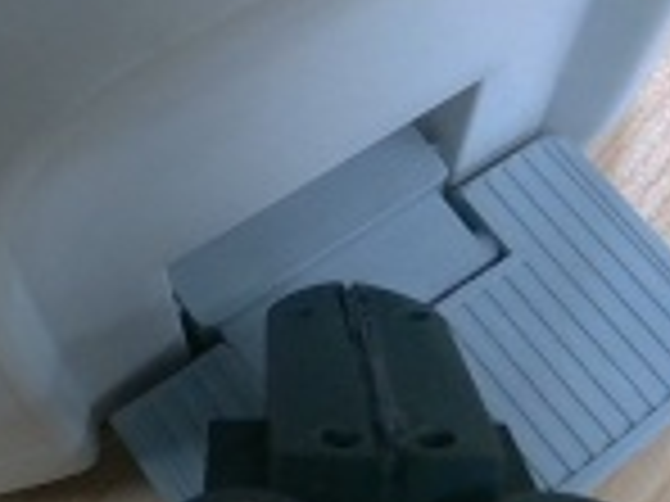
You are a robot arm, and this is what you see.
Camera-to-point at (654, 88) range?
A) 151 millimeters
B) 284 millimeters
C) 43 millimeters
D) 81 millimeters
A
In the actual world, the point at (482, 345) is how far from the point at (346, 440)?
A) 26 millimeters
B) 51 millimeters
A
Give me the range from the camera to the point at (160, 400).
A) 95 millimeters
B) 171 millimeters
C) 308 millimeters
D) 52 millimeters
A
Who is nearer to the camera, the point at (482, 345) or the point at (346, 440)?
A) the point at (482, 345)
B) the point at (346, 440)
B
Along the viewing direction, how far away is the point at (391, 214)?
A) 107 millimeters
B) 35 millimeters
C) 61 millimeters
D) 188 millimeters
A
